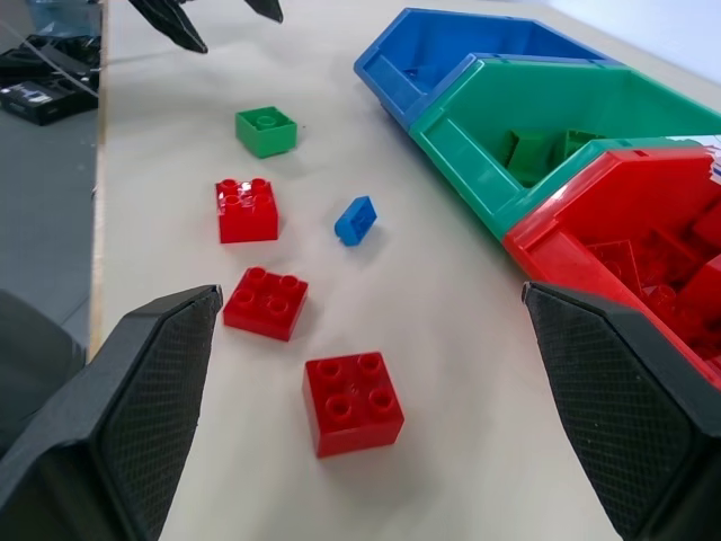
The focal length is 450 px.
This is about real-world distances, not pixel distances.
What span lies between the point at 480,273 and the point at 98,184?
22.4 centimetres

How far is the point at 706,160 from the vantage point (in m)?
0.229

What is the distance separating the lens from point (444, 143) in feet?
0.928

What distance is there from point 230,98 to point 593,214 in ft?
0.928

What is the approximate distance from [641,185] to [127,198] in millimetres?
275

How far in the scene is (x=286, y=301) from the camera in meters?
0.198

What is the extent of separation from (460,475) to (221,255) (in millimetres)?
153

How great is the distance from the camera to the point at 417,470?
6.43 inches

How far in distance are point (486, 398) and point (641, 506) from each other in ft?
0.421

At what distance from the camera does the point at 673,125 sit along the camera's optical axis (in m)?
0.298

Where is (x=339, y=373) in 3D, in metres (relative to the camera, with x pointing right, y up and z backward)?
(-0.005, -0.038, -0.165)

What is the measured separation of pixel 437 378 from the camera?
0.638ft

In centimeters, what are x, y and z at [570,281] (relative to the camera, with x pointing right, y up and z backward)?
(10.1, -0.5, -20.7)

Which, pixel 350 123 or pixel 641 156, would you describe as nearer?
pixel 641 156

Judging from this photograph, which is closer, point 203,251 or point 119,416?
point 119,416

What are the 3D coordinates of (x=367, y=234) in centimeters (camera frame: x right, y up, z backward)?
(0.8, 2.0, -26.2)

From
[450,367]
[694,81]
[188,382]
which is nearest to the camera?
[188,382]

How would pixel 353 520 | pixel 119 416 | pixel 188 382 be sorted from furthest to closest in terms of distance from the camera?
pixel 353 520, pixel 188 382, pixel 119 416

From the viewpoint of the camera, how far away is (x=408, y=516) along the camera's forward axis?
151 millimetres

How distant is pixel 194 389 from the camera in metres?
0.085

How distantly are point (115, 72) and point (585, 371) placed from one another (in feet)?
1.356

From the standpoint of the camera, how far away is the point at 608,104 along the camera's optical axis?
33.2 cm

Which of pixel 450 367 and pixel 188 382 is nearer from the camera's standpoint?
pixel 188 382
